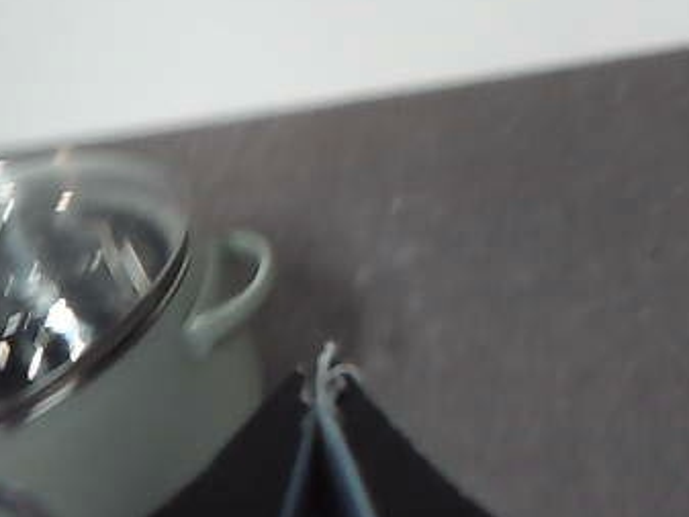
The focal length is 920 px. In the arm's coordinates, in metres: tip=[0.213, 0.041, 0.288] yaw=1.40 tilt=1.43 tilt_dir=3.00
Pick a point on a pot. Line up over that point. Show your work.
Pot: pixel (17, 362)
Going straight down, the gripper lands: below the picture
Gap right in the picture ~ -0.219 m
Gap up in the picture ~ 0.312 m
Picture right, in the arm's axes = (cos(yaw), sin(yaw)) = (cos(1.40), sin(1.40)) = (0.170, 0.985)
Picture up, in the arm's axes = (-sin(yaw), cos(yaw)) = (-0.985, 0.170)
Move = gap right * picture right + gap up * picture up = -0.219 * (0.170, 0.985) + 0.312 * (-0.985, 0.170) = (-0.345, -0.163) m
Goal = tip + move = (0.213, 0.041) + (-0.345, -0.163) = (-0.132, -0.122) m
Distance to move = sqrt((-0.345)**2 + (-0.163)**2) = 0.382 m
Lined up before the move (within 0.02 m)? 0.382 >= 0.02, so no
